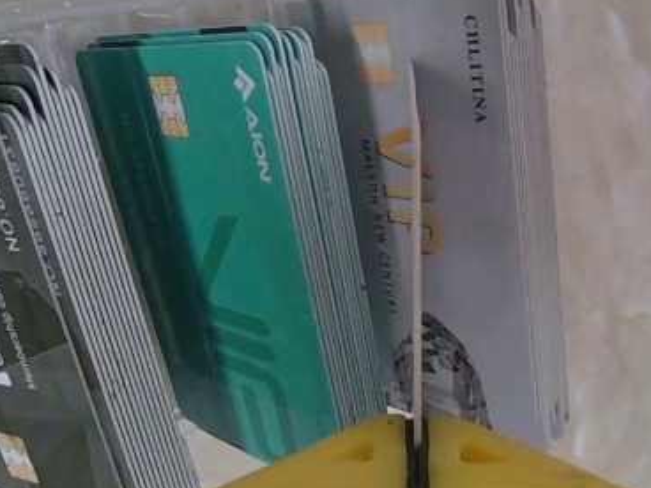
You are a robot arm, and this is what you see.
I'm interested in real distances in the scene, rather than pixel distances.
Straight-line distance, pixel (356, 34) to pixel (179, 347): 7.7 centimetres.
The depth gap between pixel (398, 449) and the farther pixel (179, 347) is 7.4 centimetres.
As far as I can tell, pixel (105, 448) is 12.7 centimetres from the camera.
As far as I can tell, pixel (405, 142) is 12.6 centimetres from the camera.
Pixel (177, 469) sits 13.1 centimetres from the camera.
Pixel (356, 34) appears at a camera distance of 12.3 centimetres.
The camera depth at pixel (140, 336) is 12.2 centimetres.
